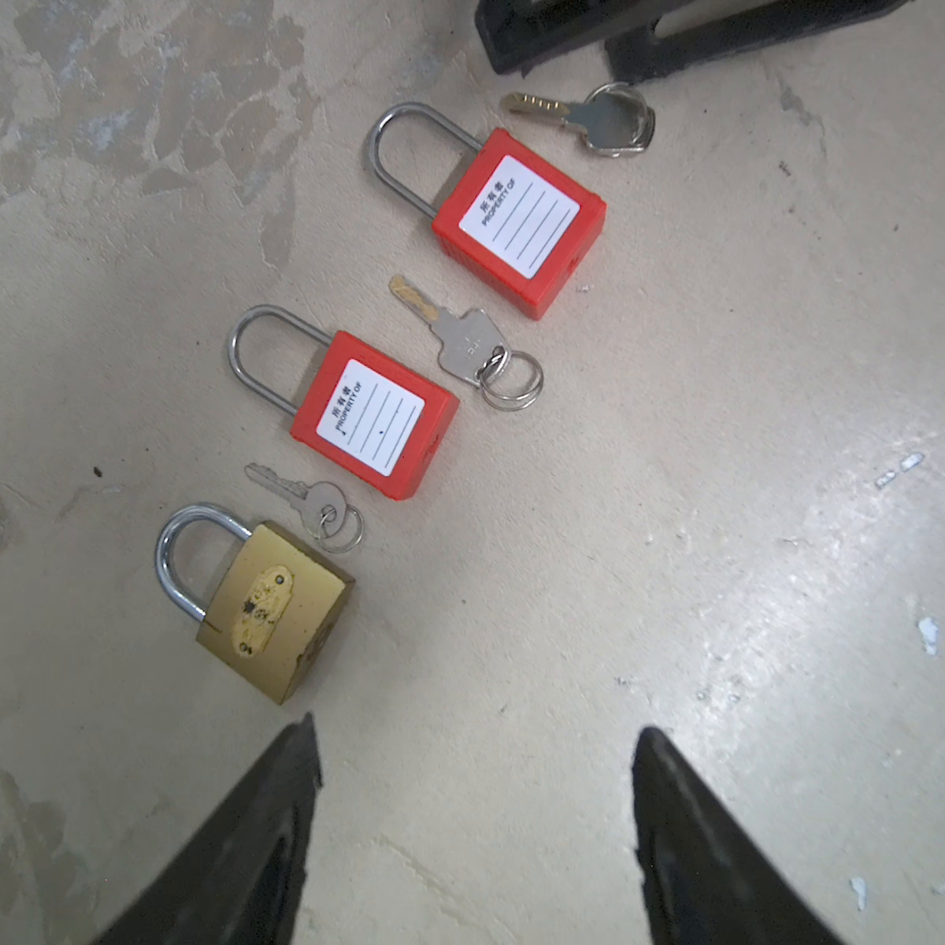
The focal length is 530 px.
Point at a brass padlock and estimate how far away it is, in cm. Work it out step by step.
Location: (281, 595)
Edge pixels: (203, 645), (284, 530)
Size in pixels = sqrt((284 - 203)^2 + (645 - 530)^2) = 141 px
True size: about 4.8 cm
Depth = focal length * true size / size in pixels = 530 * 4.8 / 141 = 18.0 cm
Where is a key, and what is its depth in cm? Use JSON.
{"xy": [612, 120], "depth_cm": 18.9}
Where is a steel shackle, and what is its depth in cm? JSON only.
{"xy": [407, 106], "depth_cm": 19.7}
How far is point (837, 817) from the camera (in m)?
0.171
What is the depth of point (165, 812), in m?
0.206
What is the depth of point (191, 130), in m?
0.214
